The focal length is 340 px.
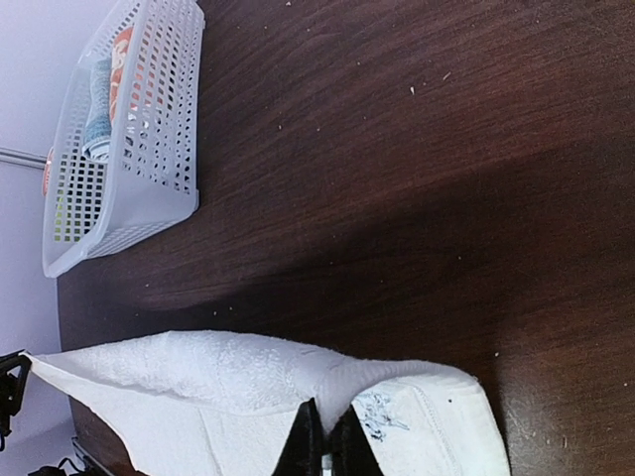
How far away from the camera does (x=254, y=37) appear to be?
0.287m

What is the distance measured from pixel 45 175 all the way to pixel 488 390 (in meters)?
0.882

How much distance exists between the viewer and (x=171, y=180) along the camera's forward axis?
0.843 ft

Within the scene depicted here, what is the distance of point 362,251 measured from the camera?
201 mm

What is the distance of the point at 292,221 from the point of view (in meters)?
0.234

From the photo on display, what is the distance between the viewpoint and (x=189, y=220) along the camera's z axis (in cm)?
30.6

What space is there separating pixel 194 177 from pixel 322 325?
0.181m

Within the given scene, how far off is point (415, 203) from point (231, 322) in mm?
170

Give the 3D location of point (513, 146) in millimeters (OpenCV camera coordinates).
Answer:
(102, -48, 156)

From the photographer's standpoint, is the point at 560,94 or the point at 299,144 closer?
the point at 560,94

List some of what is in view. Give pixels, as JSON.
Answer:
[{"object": "cloth", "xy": [219, 377]}]

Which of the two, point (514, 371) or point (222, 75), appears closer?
point (514, 371)

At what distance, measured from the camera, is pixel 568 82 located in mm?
138

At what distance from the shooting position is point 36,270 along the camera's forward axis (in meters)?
0.632

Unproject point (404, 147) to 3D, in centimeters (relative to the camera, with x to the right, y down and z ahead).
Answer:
(4.9, -5.3, 19.3)

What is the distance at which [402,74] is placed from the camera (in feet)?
0.647

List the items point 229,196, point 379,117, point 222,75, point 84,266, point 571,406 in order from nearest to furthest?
point 571,406 < point 379,117 < point 229,196 < point 222,75 < point 84,266

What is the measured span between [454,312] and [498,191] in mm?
68
